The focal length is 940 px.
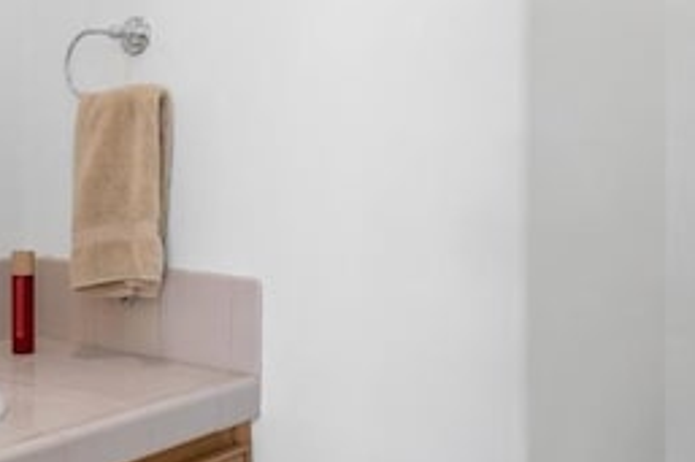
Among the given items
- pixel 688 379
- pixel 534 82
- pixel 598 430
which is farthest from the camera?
pixel 688 379

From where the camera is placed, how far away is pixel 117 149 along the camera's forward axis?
5.15ft

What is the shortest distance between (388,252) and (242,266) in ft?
0.86

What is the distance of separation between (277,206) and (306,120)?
15 centimetres

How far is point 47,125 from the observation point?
68.5 inches

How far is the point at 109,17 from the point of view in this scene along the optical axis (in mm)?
1662

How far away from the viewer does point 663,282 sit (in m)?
1.94

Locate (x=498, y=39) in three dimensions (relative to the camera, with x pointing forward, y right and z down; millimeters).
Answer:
(1321, 194, -259)

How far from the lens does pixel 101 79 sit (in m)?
1.68

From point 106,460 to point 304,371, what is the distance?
37cm

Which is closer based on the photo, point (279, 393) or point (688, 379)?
point (279, 393)

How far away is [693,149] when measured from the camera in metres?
1.91

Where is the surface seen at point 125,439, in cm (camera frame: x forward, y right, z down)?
(125, -30, 28)

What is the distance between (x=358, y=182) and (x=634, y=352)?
660 mm

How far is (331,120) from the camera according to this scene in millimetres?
1443

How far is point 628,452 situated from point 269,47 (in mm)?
933

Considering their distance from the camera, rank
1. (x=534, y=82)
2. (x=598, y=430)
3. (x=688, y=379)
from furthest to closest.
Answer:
(x=688, y=379) → (x=598, y=430) → (x=534, y=82)

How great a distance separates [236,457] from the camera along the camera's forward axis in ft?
4.89

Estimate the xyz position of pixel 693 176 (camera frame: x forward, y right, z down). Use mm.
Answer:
(1915, 618, -105)

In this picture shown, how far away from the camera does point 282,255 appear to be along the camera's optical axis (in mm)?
1502

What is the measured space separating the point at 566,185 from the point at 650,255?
473 mm

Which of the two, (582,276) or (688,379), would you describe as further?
(688,379)
